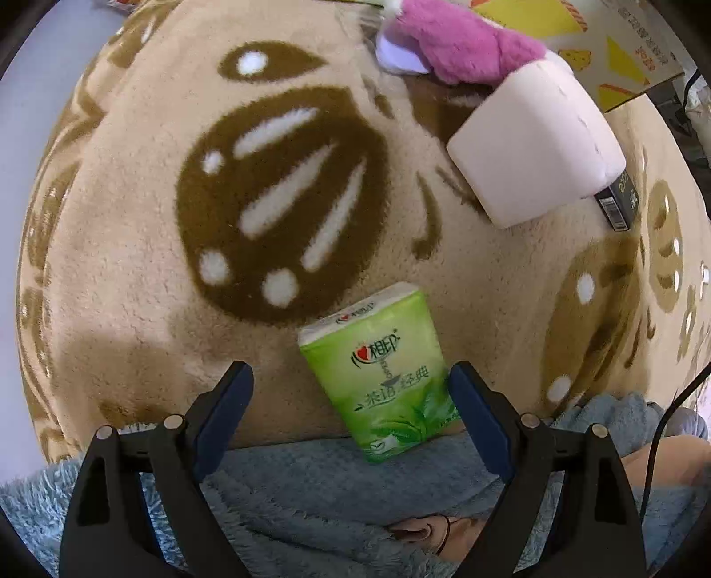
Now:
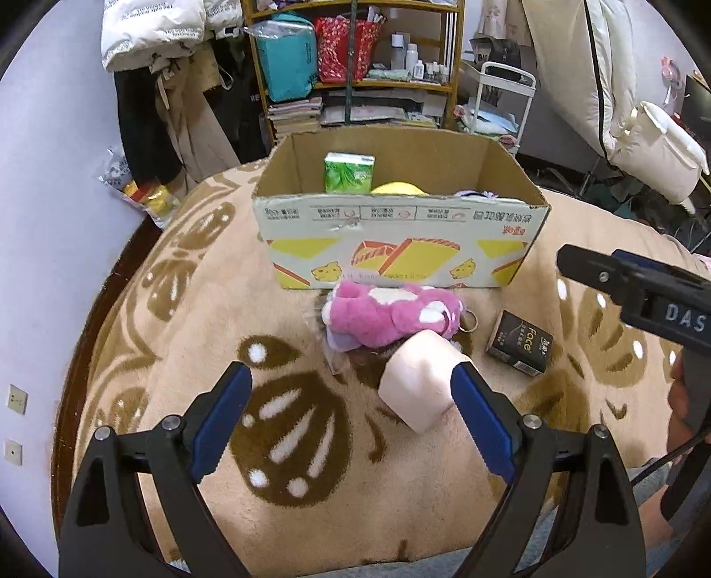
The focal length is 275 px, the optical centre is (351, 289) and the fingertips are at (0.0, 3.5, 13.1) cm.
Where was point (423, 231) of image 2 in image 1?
out of view
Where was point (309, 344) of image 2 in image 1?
[342, 53]
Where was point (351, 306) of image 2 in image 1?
[440, 1]
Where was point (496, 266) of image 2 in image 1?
[608, 82]
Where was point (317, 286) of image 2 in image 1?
[366, 2]
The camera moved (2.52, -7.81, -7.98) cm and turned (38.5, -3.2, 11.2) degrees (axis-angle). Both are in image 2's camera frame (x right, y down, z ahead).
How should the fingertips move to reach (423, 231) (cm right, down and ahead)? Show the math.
Same point in image 1: out of view, so can't triangulate
Depth ≈ 20.2 cm
Right of the camera ≈ 5.5 cm
Down from the camera ≈ -4.4 cm
From the fingertips = (right, down, depth) - fingertips = (5.5, -4.4, 20.2) - (0.0, 3.5, 13.1) = (5.5, -7.9, 7.1) cm
Between the fingers? no
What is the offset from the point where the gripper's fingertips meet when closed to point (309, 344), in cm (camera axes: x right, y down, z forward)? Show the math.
Same point in image 1: (342, 53)
Lens distortion: too large to triangulate
Depth ≈ 23.8 cm
Right of the camera = (x - centre x) × depth / focal length = (309 - 351) × 23.8 / 275 = -3.6 cm
Down from the camera = (y - centre y) × depth / focal length = (344 - 289) × 23.8 / 275 = 4.8 cm
From the fingertips = (right, down, depth) - fingertips = (-3.6, 4.8, 23.8) - (0.0, 3.5, 13.1) = (-3.6, 1.3, 10.7) cm
Between the fingers? no
